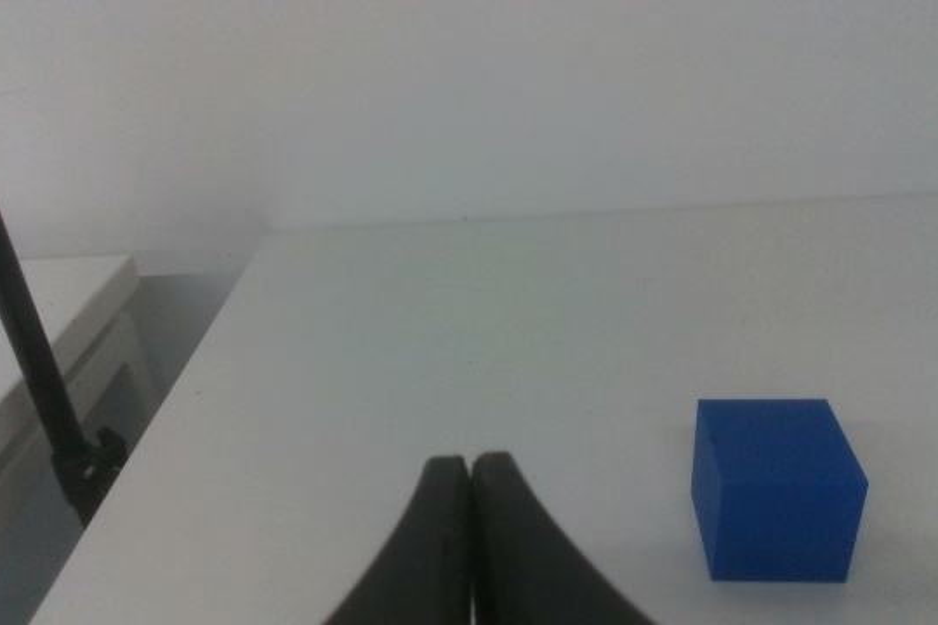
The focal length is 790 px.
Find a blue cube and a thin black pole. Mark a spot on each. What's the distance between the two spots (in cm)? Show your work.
Blue cube: at (779, 486), depth ≈ 28.0 cm
Thin black pole: at (2, 280), depth ≈ 41.0 cm
Gap across the image ≈ 35.7 cm
Depth gap = 41.0 - 28.0 = 13.0 cm
Total distance = √(gap across the image² + depth gap²) = √(35.7² + 13.0²) = 38.0 cm
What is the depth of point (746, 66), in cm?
56.4
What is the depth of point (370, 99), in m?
0.584
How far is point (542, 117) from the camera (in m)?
0.586
